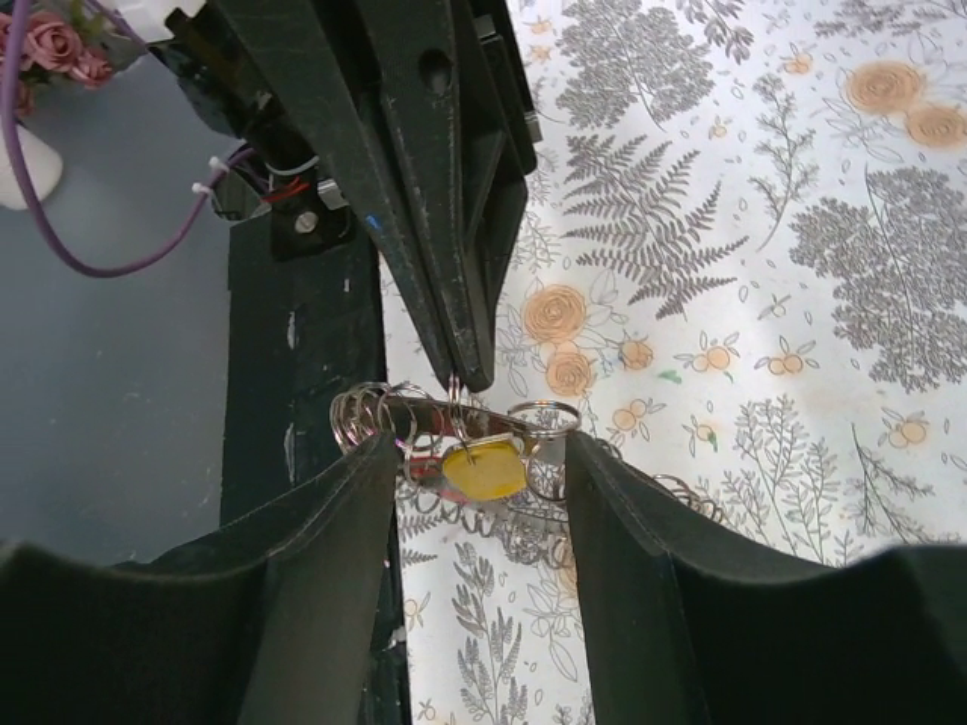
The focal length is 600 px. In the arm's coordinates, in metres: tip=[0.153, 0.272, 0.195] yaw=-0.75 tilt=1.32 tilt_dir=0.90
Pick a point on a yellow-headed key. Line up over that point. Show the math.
Yellow-headed key: pixel (484, 472)
Spot straight below the gripper: (515, 479)
Error right in the picture ≈ -0.010 m
Error up in the picture ≈ 0.003 m
Picture right, in the arm's axes = (cos(yaw), sin(yaw)) = (cos(-0.75), sin(-0.75)) = (0.732, -0.682)
Picture up, in the arm's axes = (-sin(yaw), cos(yaw)) = (0.682, 0.732)
Move = error right · picture right + error up · picture up = -0.010 · (0.732, -0.682) + 0.003 · (0.682, 0.732) = (-0.005, 0.009) m
Target = tip + move = (0.153, 0.272) + (-0.005, 0.009) = (0.148, 0.281) m
Length of the move = √((-0.005)² + 0.009²) = 0.010 m
Lined up before moving (within 0.02 m)? 0.010 < 0.02, so yes
